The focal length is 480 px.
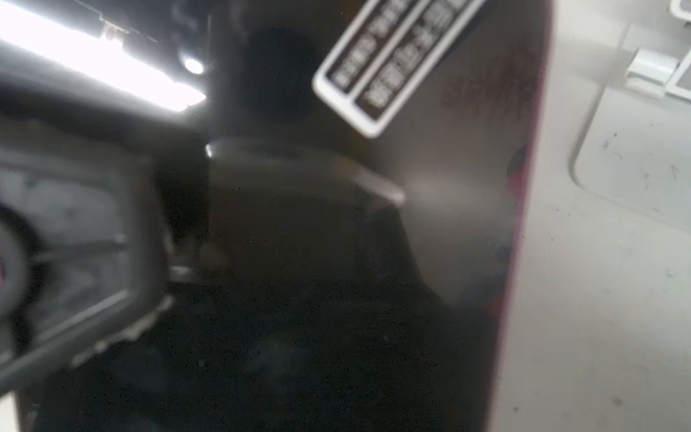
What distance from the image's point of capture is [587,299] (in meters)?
0.252

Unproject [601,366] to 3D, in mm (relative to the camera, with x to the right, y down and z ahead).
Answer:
(109, 62, 241)

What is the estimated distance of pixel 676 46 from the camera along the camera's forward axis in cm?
30.3

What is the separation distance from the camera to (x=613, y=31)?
307mm

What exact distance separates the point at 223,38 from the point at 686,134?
28.9 centimetres

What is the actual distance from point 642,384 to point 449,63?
22.5 centimetres

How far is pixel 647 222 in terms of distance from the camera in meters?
0.266

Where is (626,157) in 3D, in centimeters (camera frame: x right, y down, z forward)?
(13.7, -2.7, 27.8)

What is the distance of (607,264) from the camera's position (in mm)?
258

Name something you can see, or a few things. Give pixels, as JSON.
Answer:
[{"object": "phone", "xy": [233, 245]}]

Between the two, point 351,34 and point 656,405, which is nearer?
point 351,34

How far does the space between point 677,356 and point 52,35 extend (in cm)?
26.9

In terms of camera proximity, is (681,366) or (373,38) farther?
(681,366)

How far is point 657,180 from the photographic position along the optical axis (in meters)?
0.274

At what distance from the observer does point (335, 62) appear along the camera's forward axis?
6.1 cm

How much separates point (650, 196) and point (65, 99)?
27.9 cm

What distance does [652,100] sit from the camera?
0.953 feet

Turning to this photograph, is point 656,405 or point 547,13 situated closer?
point 547,13
